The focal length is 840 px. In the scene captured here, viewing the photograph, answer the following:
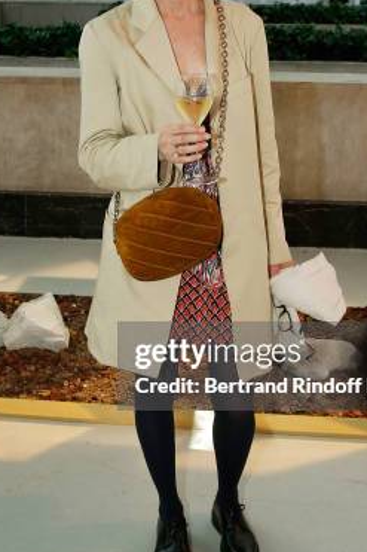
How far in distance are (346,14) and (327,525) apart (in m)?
9.05

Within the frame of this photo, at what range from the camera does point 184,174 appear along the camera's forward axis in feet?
6.07

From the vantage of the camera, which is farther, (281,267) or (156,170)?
(281,267)

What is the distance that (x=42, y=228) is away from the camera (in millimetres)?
5164

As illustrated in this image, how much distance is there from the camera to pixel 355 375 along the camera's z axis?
328 centimetres

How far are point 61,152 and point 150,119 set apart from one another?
334 cm

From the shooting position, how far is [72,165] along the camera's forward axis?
5112 millimetres

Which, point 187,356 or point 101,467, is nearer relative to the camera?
point 101,467

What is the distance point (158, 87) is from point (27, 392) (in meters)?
1.64

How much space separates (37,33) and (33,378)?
5492 mm

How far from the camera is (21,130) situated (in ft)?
16.7

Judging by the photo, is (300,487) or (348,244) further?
(348,244)

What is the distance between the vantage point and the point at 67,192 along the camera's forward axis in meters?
5.15

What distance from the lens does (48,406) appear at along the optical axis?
296cm

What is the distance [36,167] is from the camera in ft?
16.9

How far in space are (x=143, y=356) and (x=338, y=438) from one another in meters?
1.16

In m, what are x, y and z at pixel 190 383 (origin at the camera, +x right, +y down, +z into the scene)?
(0.03, 0.41, 3.24)

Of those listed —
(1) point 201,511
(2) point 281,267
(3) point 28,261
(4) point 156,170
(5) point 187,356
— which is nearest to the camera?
(4) point 156,170

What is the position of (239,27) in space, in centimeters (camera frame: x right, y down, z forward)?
(13, -57, 190)

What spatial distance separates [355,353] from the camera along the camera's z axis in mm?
3455

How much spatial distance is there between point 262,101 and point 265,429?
1.31 metres

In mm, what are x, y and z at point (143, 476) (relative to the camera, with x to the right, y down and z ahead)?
(-122, 606, 2599)

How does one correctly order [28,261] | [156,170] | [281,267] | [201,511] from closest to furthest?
1. [156,170]
2. [281,267]
3. [201,511]
4. [28,261]
